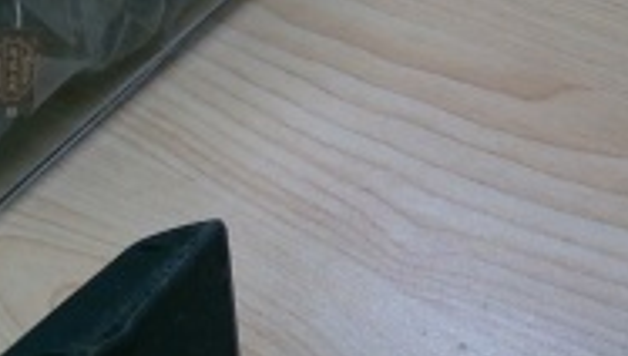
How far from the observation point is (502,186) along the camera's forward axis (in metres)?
0.186

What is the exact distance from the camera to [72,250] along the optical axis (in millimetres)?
200

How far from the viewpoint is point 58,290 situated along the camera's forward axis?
0.192 meters

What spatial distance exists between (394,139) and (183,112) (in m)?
0.065

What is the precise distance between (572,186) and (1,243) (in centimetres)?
14.8

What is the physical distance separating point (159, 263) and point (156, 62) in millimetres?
160

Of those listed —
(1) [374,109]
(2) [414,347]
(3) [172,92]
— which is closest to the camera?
(2) [414,347]

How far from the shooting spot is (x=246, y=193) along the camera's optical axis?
201mm

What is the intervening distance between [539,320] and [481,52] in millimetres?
96

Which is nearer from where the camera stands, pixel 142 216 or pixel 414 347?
pixel 414 347

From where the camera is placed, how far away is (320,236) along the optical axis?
18.6 cm

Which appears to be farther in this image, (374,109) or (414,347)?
(374,109)

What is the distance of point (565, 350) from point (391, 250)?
50 mm

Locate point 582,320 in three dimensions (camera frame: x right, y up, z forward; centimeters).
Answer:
(6.0, -3.2, 15.5)

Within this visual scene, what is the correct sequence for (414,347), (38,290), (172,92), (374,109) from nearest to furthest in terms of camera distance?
(414,347) → (38,290) → (374,109) → (172,92)

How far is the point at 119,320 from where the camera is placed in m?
0.074

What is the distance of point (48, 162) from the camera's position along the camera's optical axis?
218mm

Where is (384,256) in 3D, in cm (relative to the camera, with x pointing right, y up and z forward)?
(1.8, -1.9, 17.8)

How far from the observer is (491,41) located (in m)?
0.224

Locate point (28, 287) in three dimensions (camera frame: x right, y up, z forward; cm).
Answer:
(-6.8, -2.7, 19.4)

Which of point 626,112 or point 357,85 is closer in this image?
point 626,112

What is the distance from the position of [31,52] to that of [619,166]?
153 millimetres

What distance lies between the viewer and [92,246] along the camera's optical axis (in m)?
0.199
